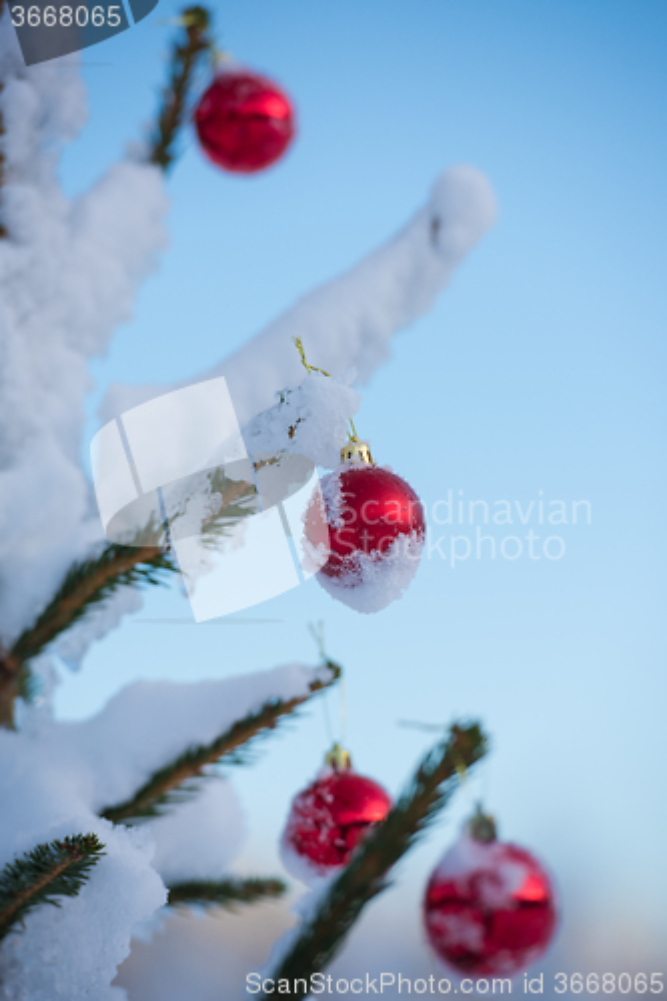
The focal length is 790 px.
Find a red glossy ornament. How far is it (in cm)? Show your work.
Location: (489, 907)
Endpoints: (473, 821), (497, 973)
Apparent span = √((497 - 473)² + (973 - 821)²) = 154 px
Actual span ≈ 6.2 cm
Distance = focal length × actual span / apparent span = 790 × 6.2 / 154 = 31.8 cm
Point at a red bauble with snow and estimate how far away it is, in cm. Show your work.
Location: (365, 531)
Endpoints: (357, 441), (373, 611)
Apparent span = √((373 - 357)² + (611 - 441)²) = 171 px
Actual span ≈ 8.1 cm
Distance = focal length × actual span / apparent span = 790 × 8.1 / 171 = 37.4 cm
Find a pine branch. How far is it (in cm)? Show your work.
Location: (209, 755)
Endpoints: (107, 819), (339, 671)
Apparent span = √((339 - 107)² + (819 - 671)²) = 275 px
Actual span ≈ 14.1 cm
Distance = focal length × actual span / apparent span = 790 × 14.1 / 275 = 40.5 cm
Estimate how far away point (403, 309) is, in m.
0.55
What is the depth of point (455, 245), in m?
0.56
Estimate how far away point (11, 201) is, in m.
0.46
